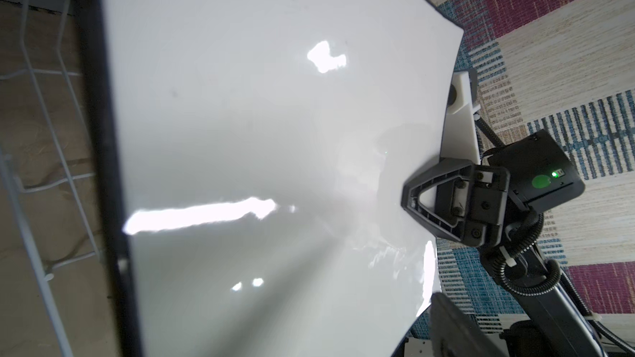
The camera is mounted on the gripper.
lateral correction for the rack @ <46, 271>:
left 27.7 cm
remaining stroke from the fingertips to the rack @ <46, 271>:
11.0 cm
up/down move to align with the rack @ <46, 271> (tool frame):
down 10.4 cm
